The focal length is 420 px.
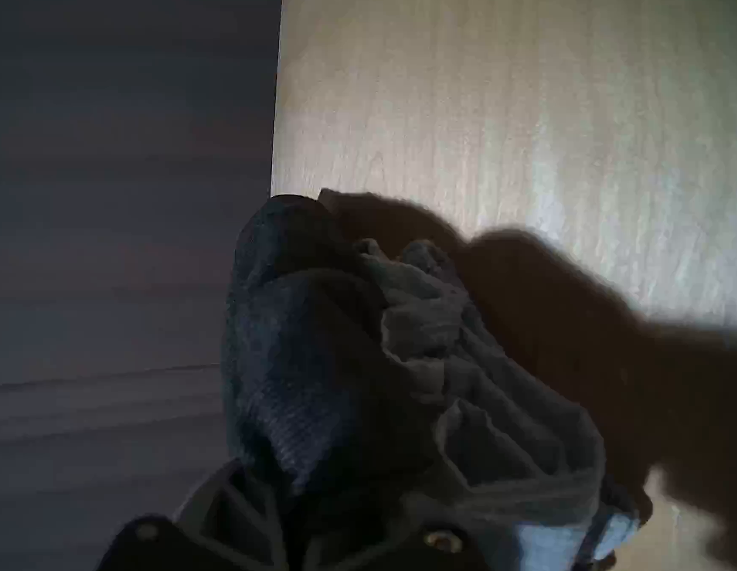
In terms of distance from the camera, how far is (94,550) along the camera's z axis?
939mm

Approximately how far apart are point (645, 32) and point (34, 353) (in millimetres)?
1026

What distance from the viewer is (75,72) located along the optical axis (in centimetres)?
63.3

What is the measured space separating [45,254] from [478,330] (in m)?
0.866

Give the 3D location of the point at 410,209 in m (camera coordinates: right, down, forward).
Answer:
(0.020, -0.036, 0.203)

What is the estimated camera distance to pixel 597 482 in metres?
0.099

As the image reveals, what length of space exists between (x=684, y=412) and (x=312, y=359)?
0.098m

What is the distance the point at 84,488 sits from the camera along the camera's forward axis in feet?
2.878

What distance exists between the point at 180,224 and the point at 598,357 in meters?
0.845

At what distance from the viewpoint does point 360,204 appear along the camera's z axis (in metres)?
0.241

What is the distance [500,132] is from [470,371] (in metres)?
0.086

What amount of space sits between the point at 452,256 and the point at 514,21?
0.088 m

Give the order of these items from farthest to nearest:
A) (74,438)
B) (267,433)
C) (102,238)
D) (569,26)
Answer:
(74,438) → (102,238) → (569,26) → (267,433)

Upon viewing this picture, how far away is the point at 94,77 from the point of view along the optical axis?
653mm

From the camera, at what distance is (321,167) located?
0.921ft

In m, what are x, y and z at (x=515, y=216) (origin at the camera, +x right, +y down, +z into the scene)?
(0.052, -0.024, 0.152)

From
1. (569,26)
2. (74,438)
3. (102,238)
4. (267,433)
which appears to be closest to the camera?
(267,433)

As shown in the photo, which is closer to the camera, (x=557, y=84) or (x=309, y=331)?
(x=309, y=331)

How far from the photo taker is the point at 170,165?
2.545 feet

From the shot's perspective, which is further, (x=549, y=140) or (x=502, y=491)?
(x=549, y=140)

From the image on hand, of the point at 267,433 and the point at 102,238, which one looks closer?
the point at 267,433

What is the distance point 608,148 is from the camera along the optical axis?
0.121 m

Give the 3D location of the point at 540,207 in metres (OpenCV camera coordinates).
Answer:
(0.057, -0.026, 0.143)
